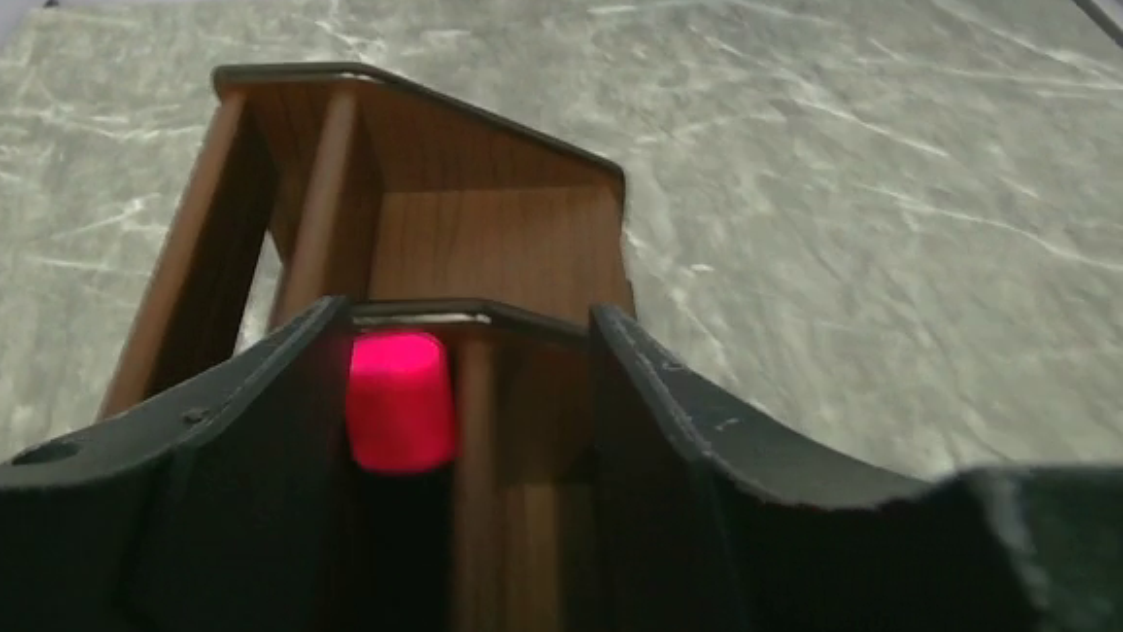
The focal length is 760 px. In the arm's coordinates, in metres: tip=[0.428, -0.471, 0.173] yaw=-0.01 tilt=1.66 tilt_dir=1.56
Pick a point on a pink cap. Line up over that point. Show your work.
Pink cap: pixel (399, 399)
Spot straight below the gripper: (489, 435)
Gap right in the image ≈ -0.021 m
Gap up in the image ≈ 0.007 m
Image right, in the arm's axes = (cos(yaw), sin(yaw)) = (cos(-0.01), sin(-0.01)) = (1.000, -0.010)
Image up, in the arm's axes = (-sin(yaw), cos(yaw)) = (0.010, 1.000)
Move = gap right · image right + gap up · image up = -0.021 · (1.000, -0.010) + 0.007 · (0.010, 1.000) = (-0.021, 0.007) m
Target = tip + move = (0.428, -0.471) + (-0.021, 0.007) = (0.407, -0.464) m
Length of the move = √((-0.021)² + 0.007²) = 0.022 m
Lined up to begin with (within 0.02 m)? 0.022 ≥ 0.02, so no
